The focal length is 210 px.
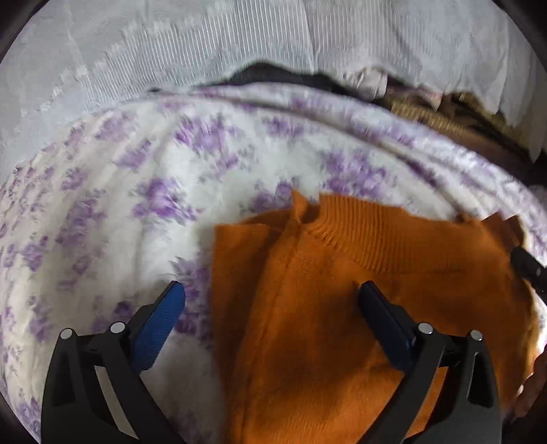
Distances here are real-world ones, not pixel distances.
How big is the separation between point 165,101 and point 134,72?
0.191 meters

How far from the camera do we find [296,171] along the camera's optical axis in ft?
0.600

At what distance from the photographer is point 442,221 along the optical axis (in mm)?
143

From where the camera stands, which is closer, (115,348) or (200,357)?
(115,348)

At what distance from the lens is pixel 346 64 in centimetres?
29.0

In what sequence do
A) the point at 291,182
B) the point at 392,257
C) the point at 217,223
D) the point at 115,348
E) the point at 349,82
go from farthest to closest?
the point at 349,82, the point at 291,182, the point at 217,223, the point at 392,257, the point at 115,348

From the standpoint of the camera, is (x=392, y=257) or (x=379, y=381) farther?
(x=392, y=257)

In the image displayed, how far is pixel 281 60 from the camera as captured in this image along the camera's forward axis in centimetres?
30.5

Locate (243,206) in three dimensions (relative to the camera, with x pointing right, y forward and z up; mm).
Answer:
(-23, 161, 12)

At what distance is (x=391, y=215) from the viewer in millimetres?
131

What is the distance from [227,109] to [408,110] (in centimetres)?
34.3

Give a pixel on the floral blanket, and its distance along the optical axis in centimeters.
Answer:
[136,192], 14.8 centimeters

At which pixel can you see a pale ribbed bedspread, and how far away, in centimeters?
[170, 67], 29.4 centimeters

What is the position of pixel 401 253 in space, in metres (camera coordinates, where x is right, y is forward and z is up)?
(0.083, 0.118, -0.020)

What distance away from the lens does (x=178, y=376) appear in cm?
8.5

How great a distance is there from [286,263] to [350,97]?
0.398m

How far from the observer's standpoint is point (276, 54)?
11.67 inches

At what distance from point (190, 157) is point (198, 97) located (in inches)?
5.51

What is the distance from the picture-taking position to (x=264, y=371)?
3.25 inches
